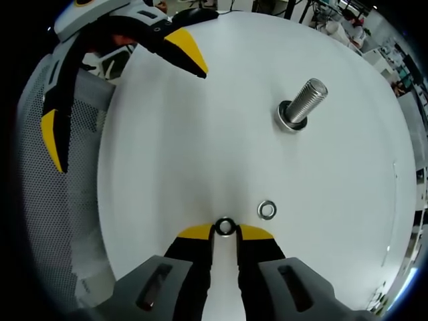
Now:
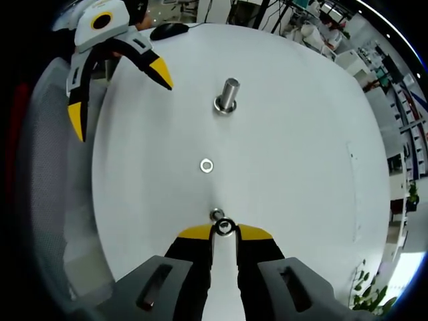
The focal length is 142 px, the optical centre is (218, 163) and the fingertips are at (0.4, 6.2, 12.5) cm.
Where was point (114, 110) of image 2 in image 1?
[122, 108]
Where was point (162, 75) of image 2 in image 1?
[187, 52]
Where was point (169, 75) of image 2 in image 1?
[200, 56]
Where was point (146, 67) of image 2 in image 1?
[160, 43]
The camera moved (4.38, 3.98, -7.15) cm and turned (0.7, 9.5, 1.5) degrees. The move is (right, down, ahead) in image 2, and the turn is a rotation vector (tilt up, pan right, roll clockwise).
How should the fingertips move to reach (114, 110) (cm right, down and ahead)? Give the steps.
Match in image 1: (122, 108)
Lens distortion: too large to triangulate
Depth by eye ~ 19.5 cm
Right of the camera ~ -19.2 cm
Down from the camera ~ -9.8 cm
Offset = (right, down, depth) - fingertips = (-19.2, -9.8, 19.5) - (0.4, 6.2, 12.5) = (-19.6, -16.0, 7.0) cm
If I closed now, would that point be between the fingertips? no
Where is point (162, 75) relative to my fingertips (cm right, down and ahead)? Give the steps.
Match in image 1: (187, 52)
Lens distortion: too large to triangulate
Depth by eye ~ 15.2 cm
Right of the camera ~ -7.5 cm
Down from the camera ~ -11.8 cm
Offset = (right, down, depth) - fingertips = (-7.5, -11.8, 15.2) - (0.4, 6.2, 12.5) = (-7.9, -18.0, 2.7) cm
If I closed now, would that point be between the fingertips? no
